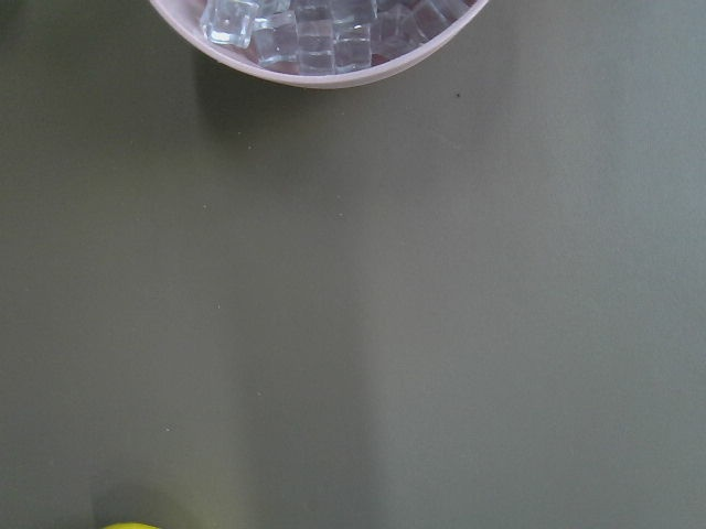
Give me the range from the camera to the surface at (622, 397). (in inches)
Approximately 12.6 inches.

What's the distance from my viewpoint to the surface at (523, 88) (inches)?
Approximately 12.4 inches.

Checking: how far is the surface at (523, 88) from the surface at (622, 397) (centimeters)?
Approximately 20.3 centimeters.

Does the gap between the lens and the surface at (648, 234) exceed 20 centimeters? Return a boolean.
True

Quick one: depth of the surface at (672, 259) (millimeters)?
Approximately 311 millimeters.

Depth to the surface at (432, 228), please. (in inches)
Approximately 12.8 inches.

